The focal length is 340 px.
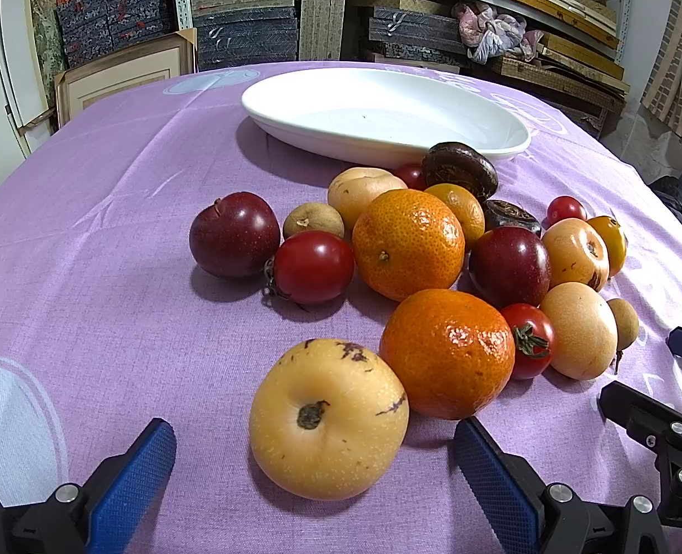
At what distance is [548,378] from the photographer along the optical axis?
5.10 inches

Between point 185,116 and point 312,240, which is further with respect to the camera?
point 185,116

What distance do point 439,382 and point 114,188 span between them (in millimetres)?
274

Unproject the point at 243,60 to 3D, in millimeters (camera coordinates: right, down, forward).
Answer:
(-358, -872, 1121)

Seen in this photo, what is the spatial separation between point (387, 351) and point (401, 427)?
0.026 m

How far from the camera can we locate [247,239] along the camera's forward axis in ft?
0.448

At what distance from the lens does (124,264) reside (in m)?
0.167

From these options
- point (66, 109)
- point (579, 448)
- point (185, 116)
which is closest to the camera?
point (579, 448)

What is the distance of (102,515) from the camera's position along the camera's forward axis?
4.9cm

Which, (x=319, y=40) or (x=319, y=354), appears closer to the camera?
(x=319, y=354)

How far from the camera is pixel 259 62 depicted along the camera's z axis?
1.138 m

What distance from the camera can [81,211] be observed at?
0.210 metres

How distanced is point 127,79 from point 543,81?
63.83 inches

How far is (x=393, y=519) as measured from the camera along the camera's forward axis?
8.9cm

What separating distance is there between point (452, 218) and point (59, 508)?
161mm

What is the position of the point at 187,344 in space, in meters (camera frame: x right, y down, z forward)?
(-0.065, 0.027, 0.133)

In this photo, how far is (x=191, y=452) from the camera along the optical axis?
0.331 ft

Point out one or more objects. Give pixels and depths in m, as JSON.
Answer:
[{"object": "purple tablecloth", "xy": [92, 335], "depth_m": 0.132}, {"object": "white oval dish", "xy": [386, 113], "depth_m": 0.324}, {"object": "mandarin", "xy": [447, 352], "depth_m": 0.093}, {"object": "yellow pear", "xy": [328, 418], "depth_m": 0.081}]
